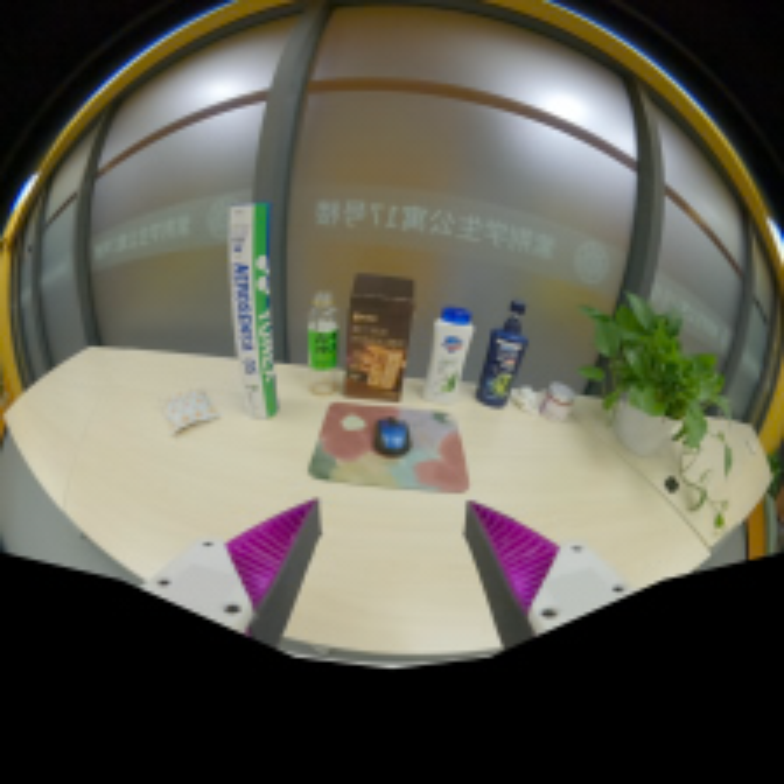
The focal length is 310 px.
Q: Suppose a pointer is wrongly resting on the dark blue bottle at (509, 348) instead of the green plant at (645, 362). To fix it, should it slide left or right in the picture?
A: right
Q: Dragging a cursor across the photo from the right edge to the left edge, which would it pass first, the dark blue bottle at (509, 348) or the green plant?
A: the green plant
